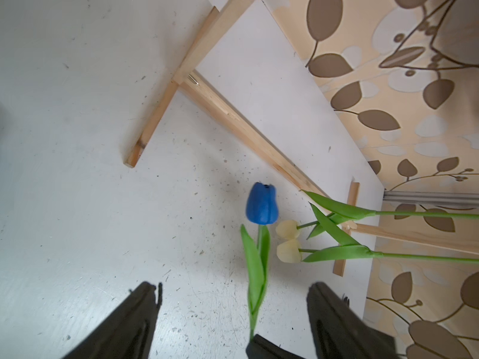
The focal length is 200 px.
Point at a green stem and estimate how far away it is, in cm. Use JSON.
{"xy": [465, 214], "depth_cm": 67.3}
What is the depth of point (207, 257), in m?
0.331
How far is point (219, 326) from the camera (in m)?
0.344
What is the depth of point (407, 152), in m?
0.639
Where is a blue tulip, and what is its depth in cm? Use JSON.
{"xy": [261, 206], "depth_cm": 22.7}
